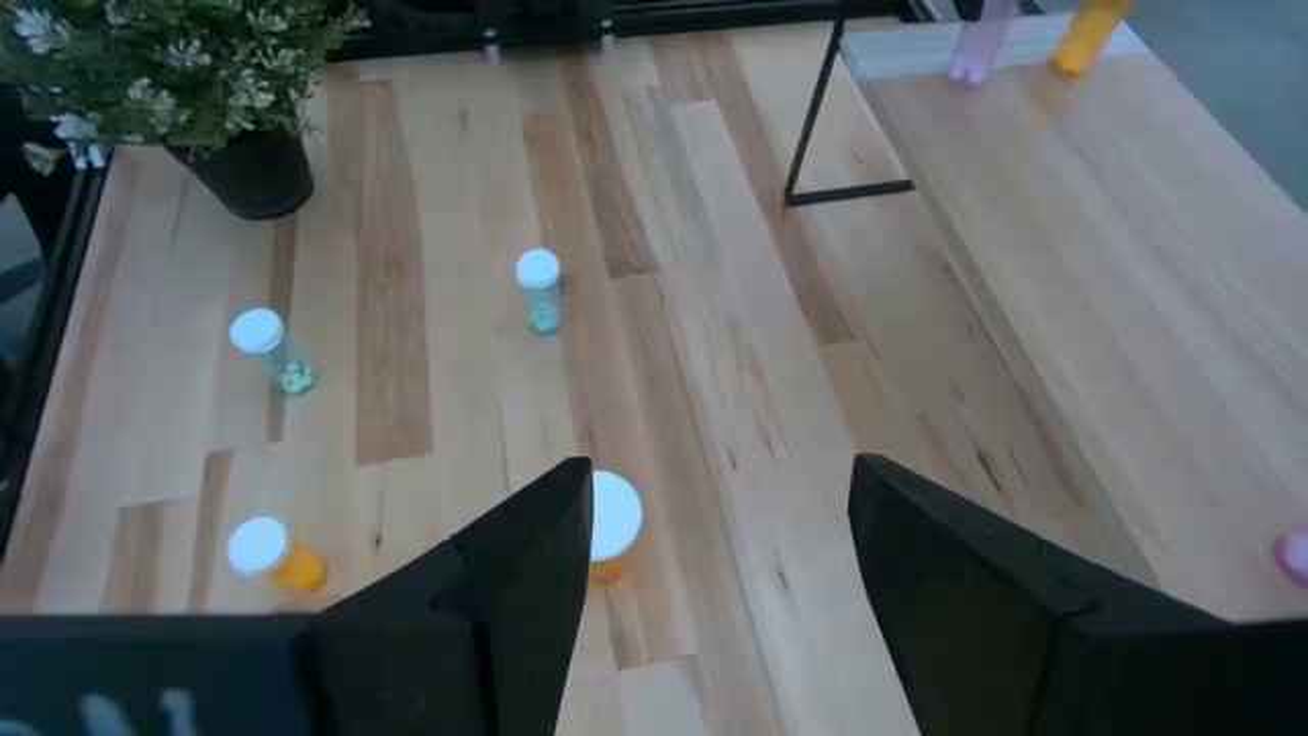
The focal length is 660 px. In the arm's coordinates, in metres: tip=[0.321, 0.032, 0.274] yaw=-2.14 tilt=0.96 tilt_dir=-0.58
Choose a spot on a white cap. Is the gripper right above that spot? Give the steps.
White cap: at (620, 514)
Spot straight below the gripper: (674, 718)
Offset right in the image ~ -0.029 m
Offset up in the image ~ 0.082 m
Image right, in the arm's axes = (cos(yaw), sin(yaw)) = (cos(-2.14), sin(-2.14)) = (-0.539, -0.842)
Image up, in the arm's axes = (-sin(yaw), cos(yaw)) = (0.842, -0.539)
Move = offset right * image right + offset up * image up = -0.029 * (-0.539, -0.842) + 0.082 * (0.842, -0.539) = (0.085, -0.020) m
New position = tip + move = (0.321, 0.032) + (0.085, -0.020) = (0.406, 0.012) m
Length of the move = sqrt(0.085**2 + (-0.020)**2) = 0.087 m
Lined up (within 0.02 m)? 0.087 >= 0.02, so no
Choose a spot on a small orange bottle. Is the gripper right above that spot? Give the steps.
Small orange bottle: at (266, 555)
Spot straight below the gripper: (674, 718)
Offset right in the image ~ -0.196 m
Offset up in the image ~ 0.059 m
Image right, in the arm's axes = (cos(yaw), sin(yaw)) = (cos(-2.14), sin(-2.14)) = (-0.539, -0.842)
Image up, in the arm's axes = (-sin(yaw), cos(yaw)) = (0.842, -0.539)
Move = offset right * image right + offset up * image up = -0.196 * (-0.539, -0.842) + 0.059 * (0.842, -0.539) = (0.155, 0.133) m
New position = tip + move = (0.321, 0.032) + (0.155, 0.133) = (0.476, 0.165) m
Length of the move = sqrt(0.155**2 + 0.133**2) = 0.204 m
Lined up (within 0.02 m)? 0.204 >= 0.02, so no
